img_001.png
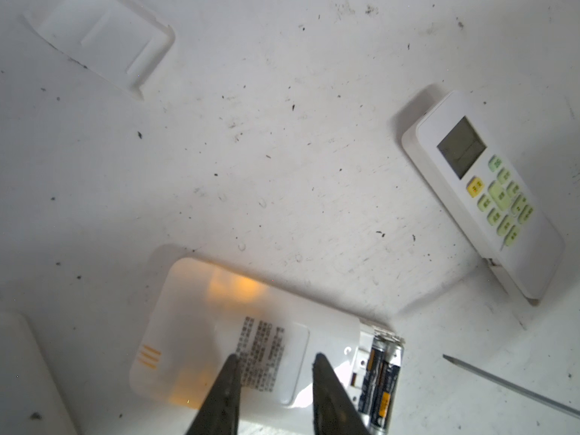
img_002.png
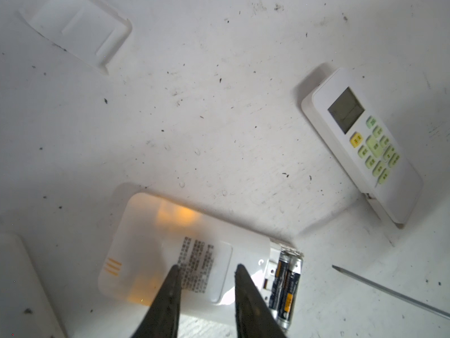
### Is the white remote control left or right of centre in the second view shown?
right

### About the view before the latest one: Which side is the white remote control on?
right

